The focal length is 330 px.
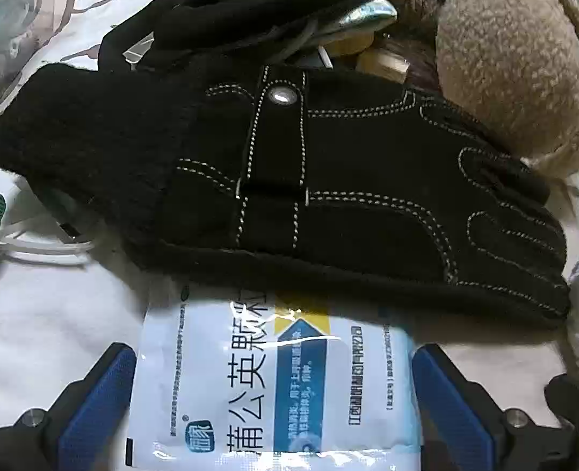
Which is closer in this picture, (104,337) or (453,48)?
(104,337)

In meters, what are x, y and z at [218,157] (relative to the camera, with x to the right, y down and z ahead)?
(-0.023, -0.025, 0.102)

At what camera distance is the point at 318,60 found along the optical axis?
0.16 metres

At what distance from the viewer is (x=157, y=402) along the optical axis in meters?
0.09

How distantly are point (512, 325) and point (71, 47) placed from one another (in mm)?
355

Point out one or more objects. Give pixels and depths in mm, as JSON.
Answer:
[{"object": "black stitched glove", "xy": [329, 187], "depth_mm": 105}]

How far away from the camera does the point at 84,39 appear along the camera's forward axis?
0.21 metres

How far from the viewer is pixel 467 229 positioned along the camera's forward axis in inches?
4.22

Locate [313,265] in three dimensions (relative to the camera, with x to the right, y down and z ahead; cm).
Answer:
(0.7, 0.9, 9.5)

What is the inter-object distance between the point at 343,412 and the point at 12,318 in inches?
4.77

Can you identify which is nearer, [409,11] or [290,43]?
[290,43]

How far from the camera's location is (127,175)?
0.303 feet

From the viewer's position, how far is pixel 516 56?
12.6 cm

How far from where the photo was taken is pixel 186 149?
0.10m

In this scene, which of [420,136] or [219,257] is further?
[420,136]

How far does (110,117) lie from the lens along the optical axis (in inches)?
3.98

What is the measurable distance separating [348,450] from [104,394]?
7.4cm

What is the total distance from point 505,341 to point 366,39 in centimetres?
19.1
